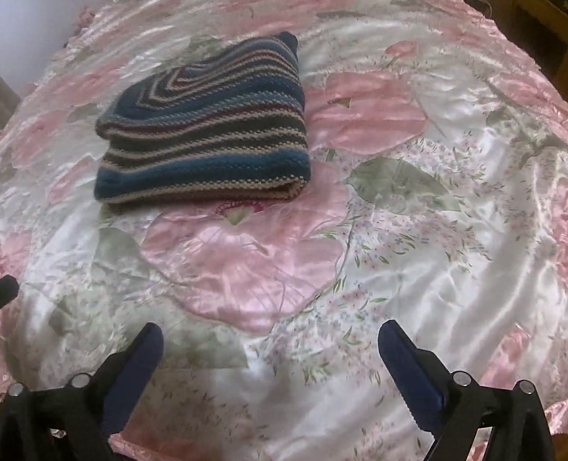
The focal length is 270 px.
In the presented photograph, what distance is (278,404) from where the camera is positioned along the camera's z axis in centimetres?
19.0

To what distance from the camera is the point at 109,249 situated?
269 mm

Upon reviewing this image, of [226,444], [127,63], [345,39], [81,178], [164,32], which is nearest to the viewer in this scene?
[226,444]

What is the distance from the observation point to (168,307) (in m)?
0.234

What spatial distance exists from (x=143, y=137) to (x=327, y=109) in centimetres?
22.9

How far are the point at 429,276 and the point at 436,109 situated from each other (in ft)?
0.754

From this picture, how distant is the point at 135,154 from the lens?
0.893 feet

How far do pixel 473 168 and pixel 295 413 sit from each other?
0.315 m

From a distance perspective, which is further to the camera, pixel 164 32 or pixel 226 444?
pixel 164 32

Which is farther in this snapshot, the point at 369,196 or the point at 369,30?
the point at 369,30

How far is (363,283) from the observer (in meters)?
0.221

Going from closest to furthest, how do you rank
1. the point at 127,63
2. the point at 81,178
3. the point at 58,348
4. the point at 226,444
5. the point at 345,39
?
the point at 226,444, the point at 58,348, the point at 81,178, the point at 345,39, the point at 127,63

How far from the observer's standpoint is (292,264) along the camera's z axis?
0.236 meters

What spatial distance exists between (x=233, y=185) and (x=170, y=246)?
91mm

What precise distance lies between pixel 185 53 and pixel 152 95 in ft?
0.892

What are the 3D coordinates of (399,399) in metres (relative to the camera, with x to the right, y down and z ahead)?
(0.098, 0.137, 0.176)

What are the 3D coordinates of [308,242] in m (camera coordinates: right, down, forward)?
(0.022, 0.011, 0.243)

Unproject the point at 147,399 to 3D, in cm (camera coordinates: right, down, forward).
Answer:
(-13.2, 16.4, 20.0)

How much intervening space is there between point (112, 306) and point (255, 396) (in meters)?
0.177

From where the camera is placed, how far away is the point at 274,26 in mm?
475

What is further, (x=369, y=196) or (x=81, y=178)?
(x=81, y=178)

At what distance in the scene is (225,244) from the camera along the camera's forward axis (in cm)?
25.3

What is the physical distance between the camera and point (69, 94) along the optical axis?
0.485 meters
